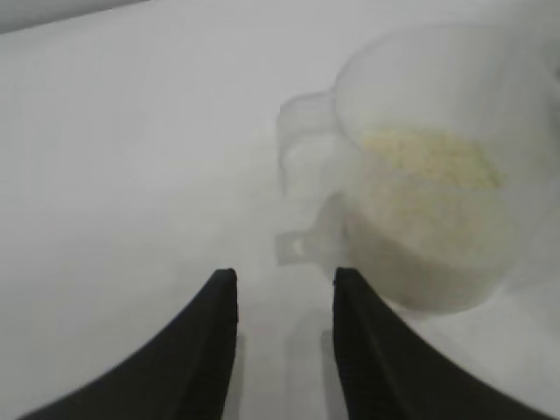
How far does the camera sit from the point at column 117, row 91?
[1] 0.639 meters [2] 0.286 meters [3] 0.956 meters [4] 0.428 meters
[2]
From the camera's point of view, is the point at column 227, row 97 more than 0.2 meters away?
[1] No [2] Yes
[2]
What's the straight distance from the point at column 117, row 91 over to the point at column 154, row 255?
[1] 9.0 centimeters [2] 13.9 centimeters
[2]
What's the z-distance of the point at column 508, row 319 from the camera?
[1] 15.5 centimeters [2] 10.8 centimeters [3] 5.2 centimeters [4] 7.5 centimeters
[1]
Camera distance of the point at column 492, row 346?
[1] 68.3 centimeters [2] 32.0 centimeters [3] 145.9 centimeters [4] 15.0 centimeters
[4]
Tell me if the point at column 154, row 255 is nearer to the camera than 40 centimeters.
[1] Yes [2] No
[1]
